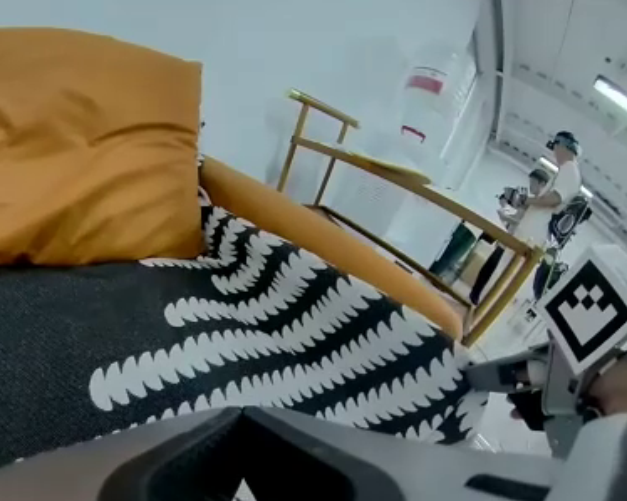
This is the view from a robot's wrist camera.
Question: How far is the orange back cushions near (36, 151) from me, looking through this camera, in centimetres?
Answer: The orange back cushions near (36, 151) sits about 18.8 cm away.

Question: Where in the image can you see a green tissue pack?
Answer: No green tissue pack in view, so I can't say.

